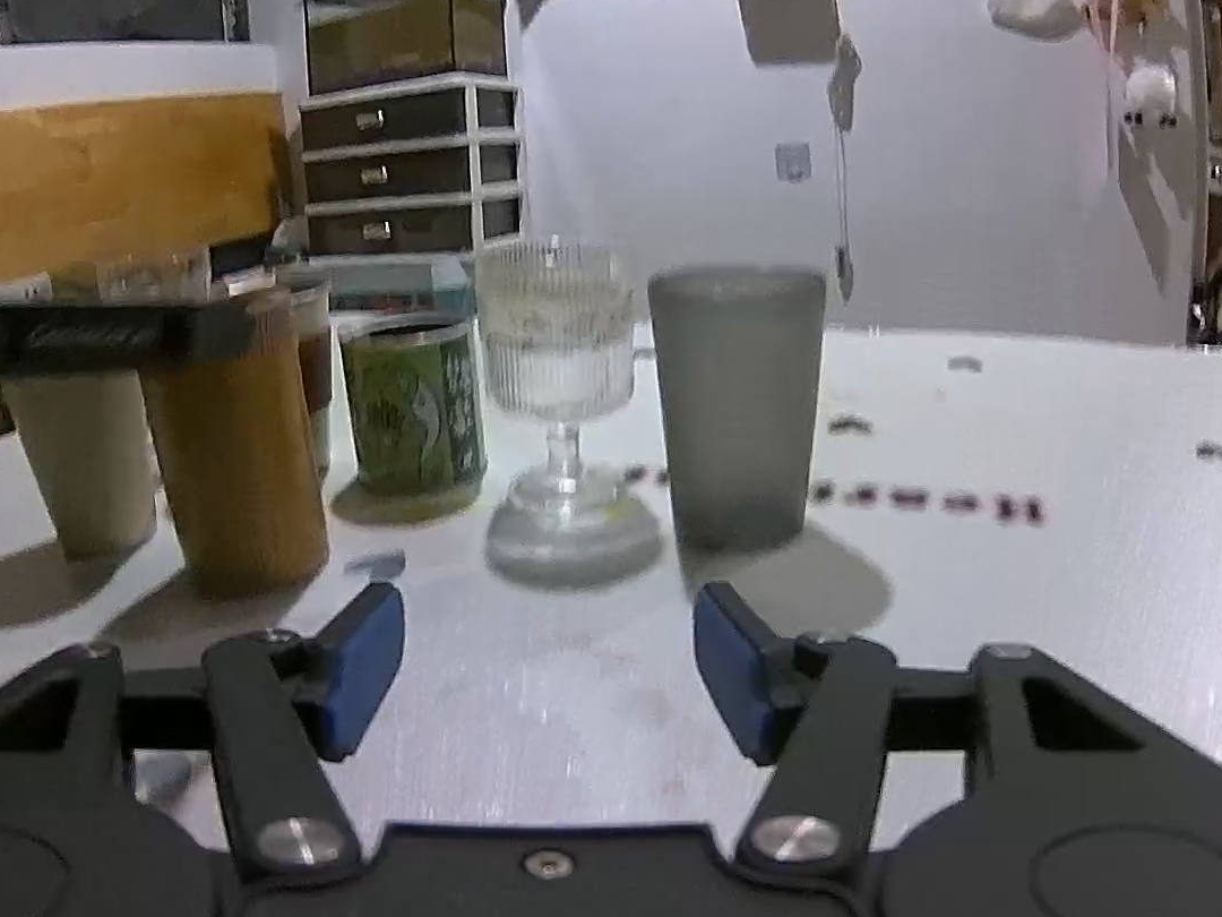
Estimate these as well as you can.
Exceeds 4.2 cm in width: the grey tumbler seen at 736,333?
Yep.
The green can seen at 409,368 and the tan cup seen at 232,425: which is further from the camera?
The green can.
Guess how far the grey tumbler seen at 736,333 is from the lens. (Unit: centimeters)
31.8 cm.
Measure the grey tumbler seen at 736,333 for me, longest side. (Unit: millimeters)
122 mm.
